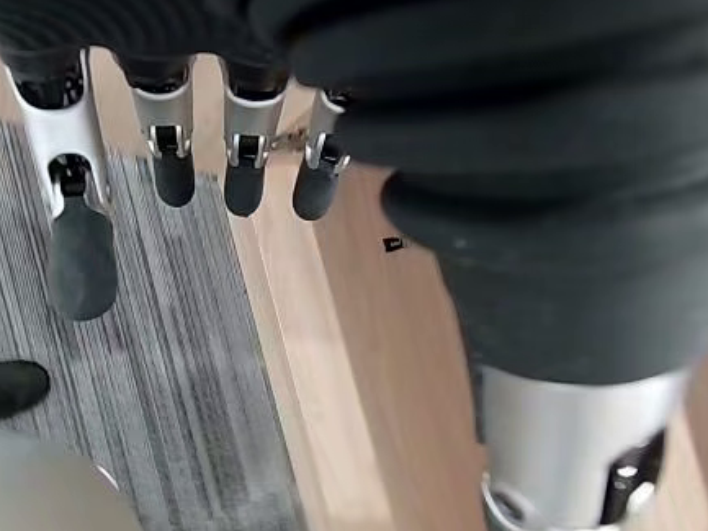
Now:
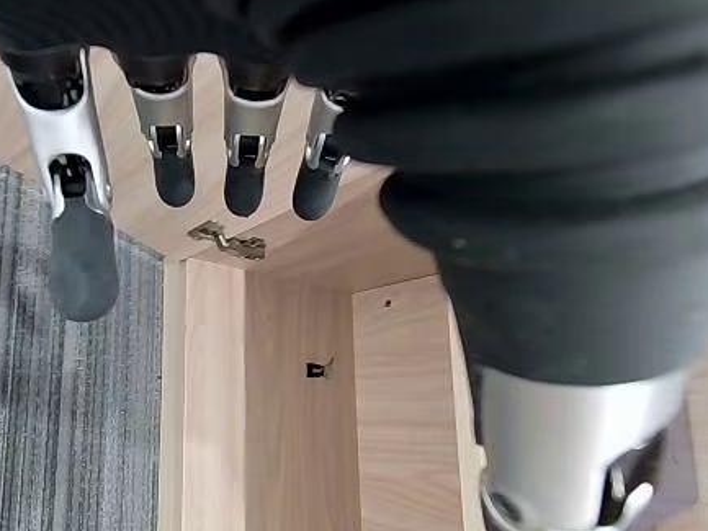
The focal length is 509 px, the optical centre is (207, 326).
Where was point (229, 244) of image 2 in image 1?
[280, 143]
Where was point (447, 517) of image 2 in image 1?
hidden
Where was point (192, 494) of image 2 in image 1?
[304, 384]
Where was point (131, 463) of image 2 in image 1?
[243, 371]
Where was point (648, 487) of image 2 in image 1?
on the gripper
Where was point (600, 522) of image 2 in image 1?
on the gripper
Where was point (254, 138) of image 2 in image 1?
on the gripper
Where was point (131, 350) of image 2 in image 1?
[214, 272]
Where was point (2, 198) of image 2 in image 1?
hidden
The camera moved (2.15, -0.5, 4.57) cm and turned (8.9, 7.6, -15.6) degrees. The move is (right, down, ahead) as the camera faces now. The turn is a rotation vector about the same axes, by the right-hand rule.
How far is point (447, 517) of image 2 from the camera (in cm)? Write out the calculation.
Same point in image 1: hidden, so can't triangulate
Depth ≈ 69.2 cm
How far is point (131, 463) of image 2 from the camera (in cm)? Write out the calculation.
Same point in image 1: (243, 371)
Lens distortion: small
Corrected for the turn = (243, 371) rotated by (-8.9, -7.6, 15.6) degrees = (151, 451)
Disparity in x = 151 - 131 = 20 px
Pixels from centre = 151 - 207 = -56 px
Depth = (focal length × move right - pixels from centre × move ahead) / disparity = (509 × 2.15 - (-56) × 4.57) / 20 = (1094.35 - (-255.92)) / 20 = 1350.27 / 20 = 67.5 cm
